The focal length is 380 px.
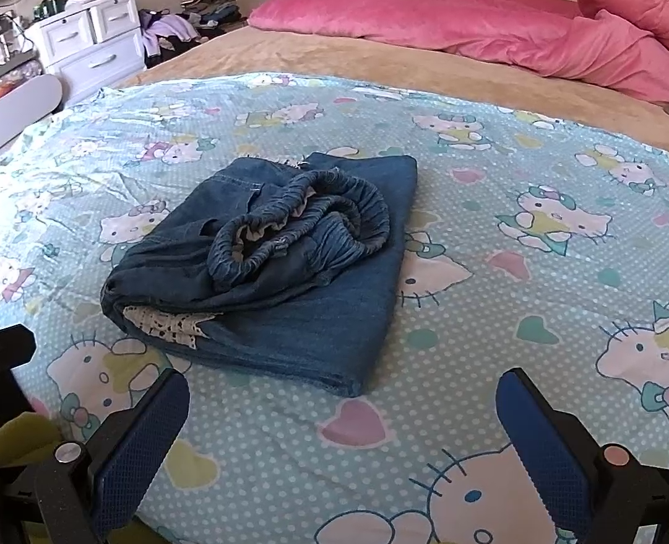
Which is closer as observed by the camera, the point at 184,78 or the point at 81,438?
the point at 81,438

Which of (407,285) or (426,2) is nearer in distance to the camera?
(407,285)

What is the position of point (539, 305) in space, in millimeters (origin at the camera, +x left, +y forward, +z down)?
(-138, 232, 23)

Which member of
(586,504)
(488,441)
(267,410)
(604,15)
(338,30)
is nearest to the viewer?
(586,504)

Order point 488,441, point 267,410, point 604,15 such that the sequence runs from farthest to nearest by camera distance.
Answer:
point 604,15
point 267,410
point 488,441

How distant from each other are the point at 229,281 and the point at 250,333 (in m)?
0.03

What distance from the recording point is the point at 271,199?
0.25 metres

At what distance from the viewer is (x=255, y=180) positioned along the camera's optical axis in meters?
0.31

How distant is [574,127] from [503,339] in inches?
15.58

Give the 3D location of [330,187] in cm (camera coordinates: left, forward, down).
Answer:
(0.3, 25.5, -5.7)

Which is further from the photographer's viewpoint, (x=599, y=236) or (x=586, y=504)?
(x=599, y=236)

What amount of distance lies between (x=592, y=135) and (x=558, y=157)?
0.11 m

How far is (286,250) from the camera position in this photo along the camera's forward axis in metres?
0.23

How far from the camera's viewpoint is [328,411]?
7.51 inches

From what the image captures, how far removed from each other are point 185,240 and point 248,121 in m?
0.33

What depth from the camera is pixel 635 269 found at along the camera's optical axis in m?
0.25

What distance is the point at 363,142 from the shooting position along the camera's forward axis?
16.42 inches

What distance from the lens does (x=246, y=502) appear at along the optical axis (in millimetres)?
163

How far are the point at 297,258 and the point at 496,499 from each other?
6.82 inches

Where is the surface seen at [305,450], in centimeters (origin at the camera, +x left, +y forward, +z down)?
(1.5, 17.7, 9.0)

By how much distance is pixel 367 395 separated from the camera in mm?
195

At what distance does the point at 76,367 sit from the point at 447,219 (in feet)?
1.04

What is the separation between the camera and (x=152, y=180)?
414 millimetres
